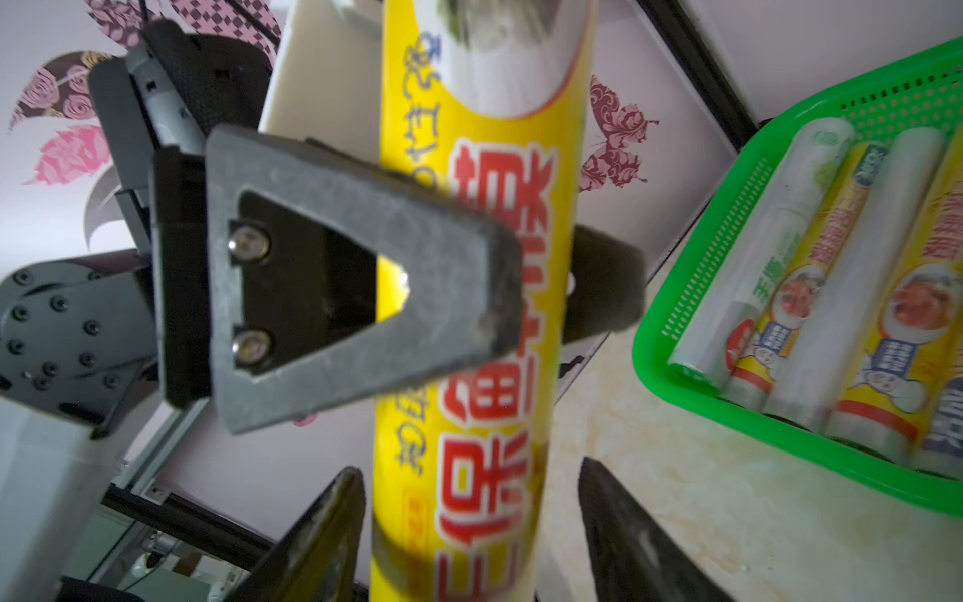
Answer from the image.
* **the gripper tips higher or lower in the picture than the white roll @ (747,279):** Lower.
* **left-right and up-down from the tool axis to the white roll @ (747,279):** Right: 0.263 meters and down: 0.048 meters.
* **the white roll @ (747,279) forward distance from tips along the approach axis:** 0.231 meters.
